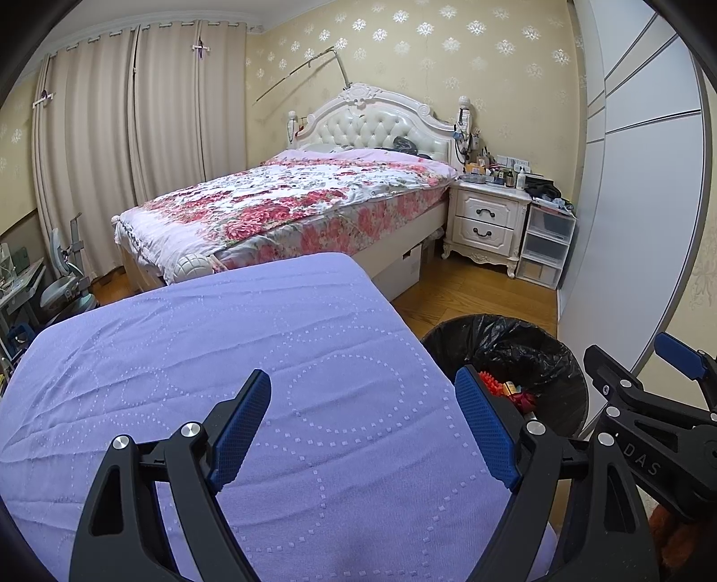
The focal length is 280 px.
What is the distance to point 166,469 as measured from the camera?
5.3 cm

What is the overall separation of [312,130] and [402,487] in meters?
2.922

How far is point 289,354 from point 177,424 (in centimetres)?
13.8

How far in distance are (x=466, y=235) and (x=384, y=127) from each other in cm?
116.1

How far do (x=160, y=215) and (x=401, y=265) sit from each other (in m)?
1.181

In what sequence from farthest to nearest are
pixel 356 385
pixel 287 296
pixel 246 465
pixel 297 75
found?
pixel 297 75, pixel 287 296, pixel 356 385, pixel 246 465

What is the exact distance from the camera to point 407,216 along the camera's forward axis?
1.258m

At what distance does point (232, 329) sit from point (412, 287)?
1.348 metres

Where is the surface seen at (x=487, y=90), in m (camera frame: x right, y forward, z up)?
(0.928, 1.438, 1.568)

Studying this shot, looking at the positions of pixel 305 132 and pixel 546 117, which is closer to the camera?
pixel 546 117

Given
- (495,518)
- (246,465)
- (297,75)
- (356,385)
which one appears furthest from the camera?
(297,75)

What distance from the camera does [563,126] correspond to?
49.53 inches

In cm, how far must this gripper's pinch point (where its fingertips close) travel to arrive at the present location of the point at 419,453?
10.3

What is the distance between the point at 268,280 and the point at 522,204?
63.06 inches

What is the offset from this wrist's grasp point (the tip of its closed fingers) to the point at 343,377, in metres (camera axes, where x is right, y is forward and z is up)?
(-0.018, 0.117, -0.036)

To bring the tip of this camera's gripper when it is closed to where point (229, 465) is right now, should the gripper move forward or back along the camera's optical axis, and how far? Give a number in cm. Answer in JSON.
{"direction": "back", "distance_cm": 6.5}

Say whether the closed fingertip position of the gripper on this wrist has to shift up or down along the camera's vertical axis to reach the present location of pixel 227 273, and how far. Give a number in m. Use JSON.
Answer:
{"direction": "up", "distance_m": 0.081}

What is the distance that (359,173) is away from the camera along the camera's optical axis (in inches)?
52.91

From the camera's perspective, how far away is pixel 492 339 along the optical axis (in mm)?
419

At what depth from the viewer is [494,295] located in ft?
4.890

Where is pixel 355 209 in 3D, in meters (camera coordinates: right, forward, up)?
(-0.025, 0.927, 0.318)

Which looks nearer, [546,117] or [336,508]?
[336,508]

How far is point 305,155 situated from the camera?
2.084m

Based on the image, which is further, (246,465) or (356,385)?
(356,385)

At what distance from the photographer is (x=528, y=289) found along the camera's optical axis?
154.8 cm

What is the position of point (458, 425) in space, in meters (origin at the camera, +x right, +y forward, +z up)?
(0.078, 0.197, -0.102)

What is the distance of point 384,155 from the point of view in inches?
66.82
